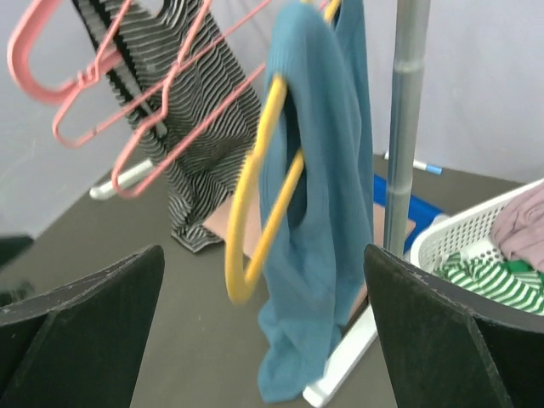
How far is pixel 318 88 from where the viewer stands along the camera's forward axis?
218 millimetres

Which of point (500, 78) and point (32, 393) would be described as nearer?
point (32, 393)

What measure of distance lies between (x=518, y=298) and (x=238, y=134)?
0.502 meters

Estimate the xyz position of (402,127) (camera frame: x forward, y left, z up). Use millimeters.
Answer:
(270, -106, 64)

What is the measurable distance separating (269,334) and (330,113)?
0.352 metres

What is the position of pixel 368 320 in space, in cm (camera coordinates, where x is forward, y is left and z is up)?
(47.6, -13.9, -16.2)

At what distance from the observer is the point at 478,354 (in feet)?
0.224

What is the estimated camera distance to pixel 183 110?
0.511 metres

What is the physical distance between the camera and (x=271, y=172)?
23.1 centimetres

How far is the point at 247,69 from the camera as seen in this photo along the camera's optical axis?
72.9 centimetres

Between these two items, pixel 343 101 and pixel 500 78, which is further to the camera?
pixel 500 78

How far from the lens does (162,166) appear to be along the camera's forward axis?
530 mm

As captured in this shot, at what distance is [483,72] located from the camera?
1.735 ft

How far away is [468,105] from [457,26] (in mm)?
137

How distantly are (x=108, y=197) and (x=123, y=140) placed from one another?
23.4 cm

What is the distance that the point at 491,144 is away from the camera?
1.979 feet

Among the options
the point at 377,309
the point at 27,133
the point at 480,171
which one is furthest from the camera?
the point at 27,133

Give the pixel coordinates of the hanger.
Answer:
(270, 225)
